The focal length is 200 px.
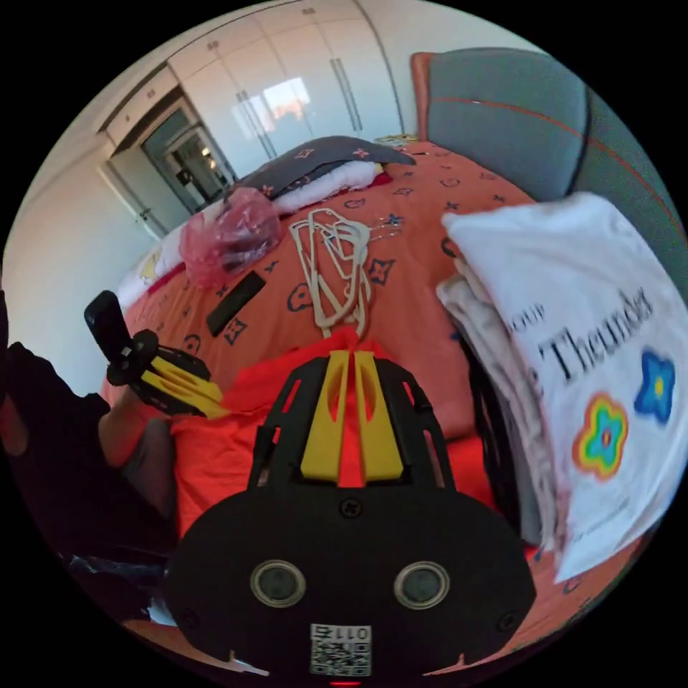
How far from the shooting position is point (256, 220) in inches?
16.92

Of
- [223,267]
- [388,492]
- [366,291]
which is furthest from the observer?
[223,267]

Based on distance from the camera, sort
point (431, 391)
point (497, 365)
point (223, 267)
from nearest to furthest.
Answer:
1. point (497, 365)
2. point (431, 391)
3. point (223, 267)

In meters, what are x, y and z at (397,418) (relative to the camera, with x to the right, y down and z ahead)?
(0.022, 0.026, 0.076)

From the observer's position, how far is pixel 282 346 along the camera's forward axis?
333mm

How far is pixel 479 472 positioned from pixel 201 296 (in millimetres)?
742

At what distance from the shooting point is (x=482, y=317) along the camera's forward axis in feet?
0.555

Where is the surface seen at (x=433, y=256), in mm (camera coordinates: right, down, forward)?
(168, -173, 323)

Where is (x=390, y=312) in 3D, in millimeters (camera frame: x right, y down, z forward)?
(76, -59, 301)

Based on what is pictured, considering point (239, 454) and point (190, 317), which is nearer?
point (239, 454)

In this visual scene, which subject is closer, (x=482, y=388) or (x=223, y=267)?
(x=482, y=388)

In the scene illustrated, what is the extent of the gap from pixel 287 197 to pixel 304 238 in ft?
0.832

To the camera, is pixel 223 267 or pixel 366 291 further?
pixel 223 267

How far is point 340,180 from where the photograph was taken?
1.682 feet

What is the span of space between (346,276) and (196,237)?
0.487 meters

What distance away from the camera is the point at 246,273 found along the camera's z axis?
0.477 metres

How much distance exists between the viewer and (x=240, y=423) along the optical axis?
0.909 feet

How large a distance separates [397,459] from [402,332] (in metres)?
0.239

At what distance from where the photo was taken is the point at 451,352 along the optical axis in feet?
0.823

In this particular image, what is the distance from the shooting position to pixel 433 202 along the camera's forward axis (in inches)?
15.91

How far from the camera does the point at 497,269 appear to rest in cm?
13.6

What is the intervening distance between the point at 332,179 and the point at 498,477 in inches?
31.78

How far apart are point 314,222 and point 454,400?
0.536m
